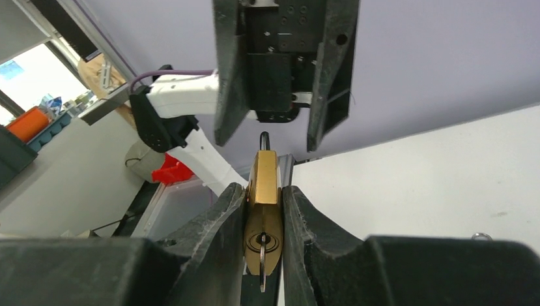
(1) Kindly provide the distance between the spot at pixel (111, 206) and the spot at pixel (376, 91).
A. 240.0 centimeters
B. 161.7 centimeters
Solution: A
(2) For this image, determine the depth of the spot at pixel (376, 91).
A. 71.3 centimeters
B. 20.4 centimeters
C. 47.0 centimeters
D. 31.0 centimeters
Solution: A
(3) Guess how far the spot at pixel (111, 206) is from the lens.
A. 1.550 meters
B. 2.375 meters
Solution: B
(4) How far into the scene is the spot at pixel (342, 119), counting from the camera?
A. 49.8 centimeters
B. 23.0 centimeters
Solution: B
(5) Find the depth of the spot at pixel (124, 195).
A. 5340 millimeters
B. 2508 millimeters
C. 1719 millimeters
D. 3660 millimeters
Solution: B
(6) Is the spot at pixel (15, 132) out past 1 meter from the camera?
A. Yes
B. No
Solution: A
